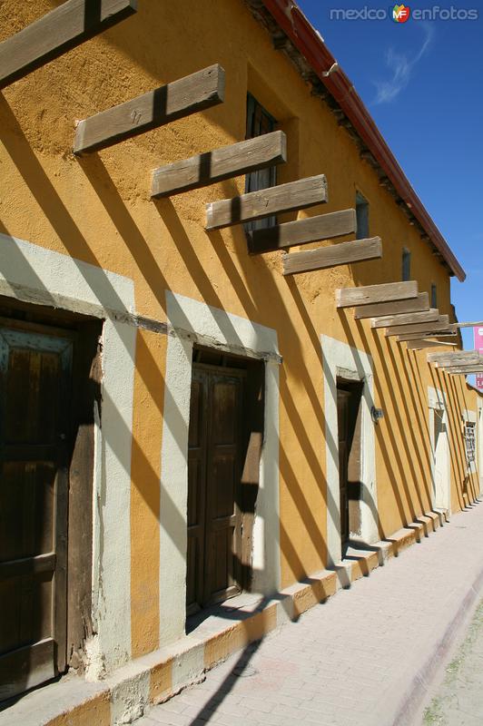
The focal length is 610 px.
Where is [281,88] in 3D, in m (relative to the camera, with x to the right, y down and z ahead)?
(0.40, -2.71, 5.98)

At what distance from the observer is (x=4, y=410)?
3.15 meters

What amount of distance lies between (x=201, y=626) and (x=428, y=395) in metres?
8.19

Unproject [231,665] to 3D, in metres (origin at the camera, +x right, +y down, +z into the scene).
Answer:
(-0.07, 2.10, 4.22)

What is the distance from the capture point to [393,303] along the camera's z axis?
745 centimetres

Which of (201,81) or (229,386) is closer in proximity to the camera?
(201,81)

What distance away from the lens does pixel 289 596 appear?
524 cm

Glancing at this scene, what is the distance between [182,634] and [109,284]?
2.34 m

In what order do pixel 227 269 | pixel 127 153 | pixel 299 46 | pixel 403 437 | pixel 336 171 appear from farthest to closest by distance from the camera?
pixel 403 437 > pixel 336 171 > pixel 299 46 > pixel 227 269 > pixel 127 153

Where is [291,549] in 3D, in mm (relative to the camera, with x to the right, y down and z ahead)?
(465, 1723, 5609)

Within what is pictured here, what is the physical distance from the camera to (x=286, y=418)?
18.5ft

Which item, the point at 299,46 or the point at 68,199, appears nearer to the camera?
the point at 68,199

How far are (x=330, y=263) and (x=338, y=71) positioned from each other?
233 centimetres

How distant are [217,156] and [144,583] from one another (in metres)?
2.71

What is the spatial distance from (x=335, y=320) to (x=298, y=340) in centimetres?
120

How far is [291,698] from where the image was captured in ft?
12.5

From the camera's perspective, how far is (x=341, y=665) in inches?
172

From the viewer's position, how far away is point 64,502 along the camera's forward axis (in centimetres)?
347

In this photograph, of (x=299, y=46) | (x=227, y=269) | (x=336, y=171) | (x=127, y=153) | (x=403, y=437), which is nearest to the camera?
(x=127, y=153)

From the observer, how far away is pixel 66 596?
11.2 feet

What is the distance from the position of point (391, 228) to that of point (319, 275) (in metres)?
3.37

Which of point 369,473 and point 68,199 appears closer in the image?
point 68,199

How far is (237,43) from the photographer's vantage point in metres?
5.18
